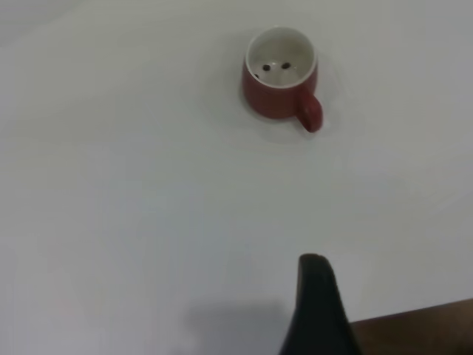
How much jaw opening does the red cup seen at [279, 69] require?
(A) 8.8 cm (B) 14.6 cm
A
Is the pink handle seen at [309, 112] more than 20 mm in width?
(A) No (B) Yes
B
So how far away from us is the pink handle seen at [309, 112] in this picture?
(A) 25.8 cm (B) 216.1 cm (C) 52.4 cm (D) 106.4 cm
C
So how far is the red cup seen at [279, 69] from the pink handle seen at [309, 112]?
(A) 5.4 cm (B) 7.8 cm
B
